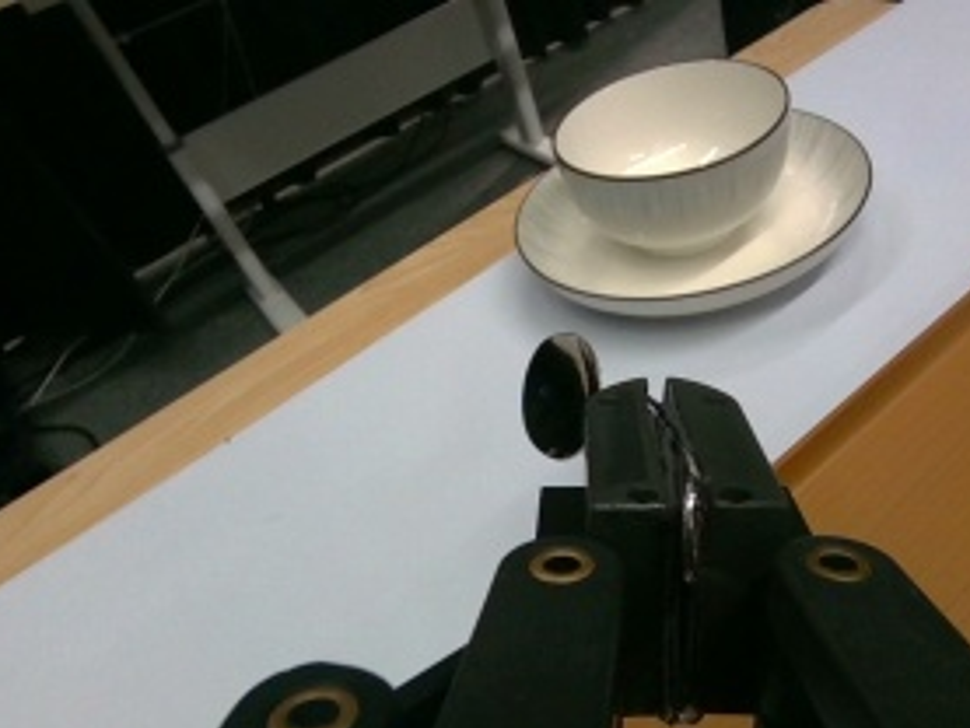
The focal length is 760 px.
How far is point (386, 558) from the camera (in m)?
0.313
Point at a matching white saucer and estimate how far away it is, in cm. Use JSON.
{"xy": [663, 274], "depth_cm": 38.6}
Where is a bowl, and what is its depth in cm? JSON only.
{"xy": [670, 145], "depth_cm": 41.0}
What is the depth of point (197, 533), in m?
0.350
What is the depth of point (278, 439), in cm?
38.4
